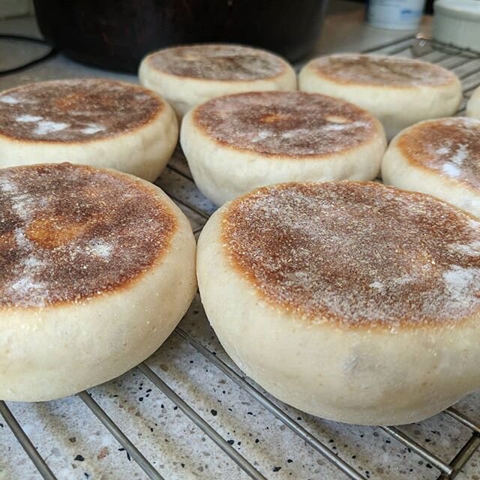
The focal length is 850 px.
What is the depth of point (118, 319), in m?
0.29
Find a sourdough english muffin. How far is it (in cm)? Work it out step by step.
Position in the image: (278, 141)
Endpoints: (182, 145), (385, 138)
Size in pixels = sqrt((385 - 182)^2 + (145 - 138)^2) = 203 px
Physical size ≈ 8.9 cm
Distance = focal length * physical size / size in pixels = 850 * 8.9 / 203 = 37.3 cm
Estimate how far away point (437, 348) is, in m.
0.27
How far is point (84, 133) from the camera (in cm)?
37.1
